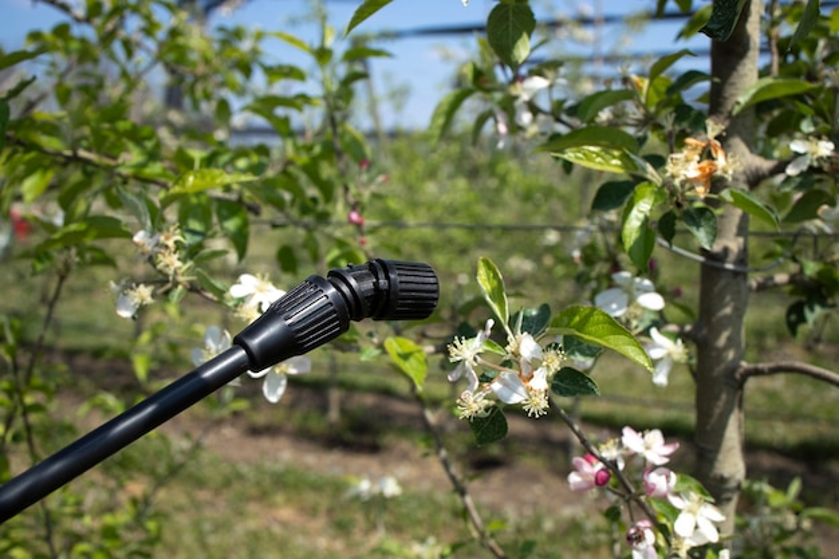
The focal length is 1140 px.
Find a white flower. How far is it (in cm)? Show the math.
Pixel: (468, 355)
Edges: (456, 381), (489, 319)
Size in the image = sqrt((489 - 456)**2 + (381 - 319)**2) = 70 px
Real size ~ 3.6 cm
Depth = focal length * real size / size in the image = 1140 * 3.6 / 70 = 58.6 cm
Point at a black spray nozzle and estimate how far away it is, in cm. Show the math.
Pixel: (338, 307)
Edges: (233, 342), (434, 275)
Size in the image = sqrt((434 - 233)**2 + (342 - 275)**2) = 212 px
Real size ~ 10.0 cm
Depth = focal length * real size / size in the image = 1140 * 10.0 / 212 = 53.8 cm
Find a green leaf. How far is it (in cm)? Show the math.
Pixel: (601, 333)
Edges: (560, 313), (652, 362)
Size in the image = sqrt((652 - 560)**2 + (362 - 313)**2) = 104 px
Real size ~ 5.2 cm
Depth = focal length * real size / size in the image = 1140 * 5.2 / 104 = 57.0 cm
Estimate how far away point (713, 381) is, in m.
0.779
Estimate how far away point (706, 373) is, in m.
0.785
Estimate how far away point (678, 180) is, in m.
0.673
